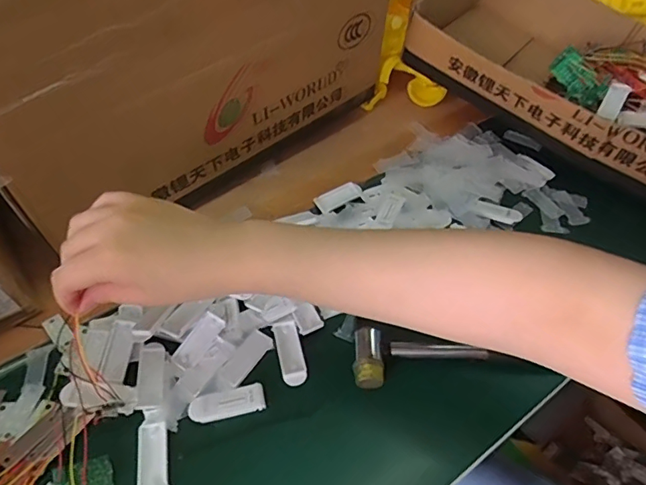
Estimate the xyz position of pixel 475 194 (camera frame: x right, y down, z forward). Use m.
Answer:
(0.166, -0.052, 0.526)

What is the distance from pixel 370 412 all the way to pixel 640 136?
1.240 feet

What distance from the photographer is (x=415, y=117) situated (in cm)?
64.4

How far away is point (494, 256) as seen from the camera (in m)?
0.29

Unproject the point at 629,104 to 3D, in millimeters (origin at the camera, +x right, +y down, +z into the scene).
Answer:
(342, -155, 542)

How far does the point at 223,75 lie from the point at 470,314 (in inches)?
11.93

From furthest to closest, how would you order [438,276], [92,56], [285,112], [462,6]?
[462,6] > [285,112] > [92,56] > [438,276]

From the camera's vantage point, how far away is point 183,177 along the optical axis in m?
0.48

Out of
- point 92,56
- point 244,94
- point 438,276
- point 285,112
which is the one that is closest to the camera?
point 438,276

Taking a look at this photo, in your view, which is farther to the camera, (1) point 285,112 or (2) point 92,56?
(1) point 285,112

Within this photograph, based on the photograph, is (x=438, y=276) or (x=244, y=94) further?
(x=244, y=94)

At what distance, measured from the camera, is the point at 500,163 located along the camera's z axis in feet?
1.83

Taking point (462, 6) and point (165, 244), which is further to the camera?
point (462, 6)

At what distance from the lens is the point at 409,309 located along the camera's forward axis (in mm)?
307

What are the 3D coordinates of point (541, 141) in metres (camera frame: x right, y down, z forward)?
(0.253, -0.118, 0.562)

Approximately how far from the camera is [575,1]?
2.054 ft

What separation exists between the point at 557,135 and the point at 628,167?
78mm

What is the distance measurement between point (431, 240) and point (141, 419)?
0.839ft

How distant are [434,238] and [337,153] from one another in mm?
321

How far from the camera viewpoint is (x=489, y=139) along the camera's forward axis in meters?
0.61

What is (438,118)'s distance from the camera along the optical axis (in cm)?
65.0

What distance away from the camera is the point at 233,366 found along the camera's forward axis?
397 millimetres

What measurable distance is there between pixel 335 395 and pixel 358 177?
264 mm
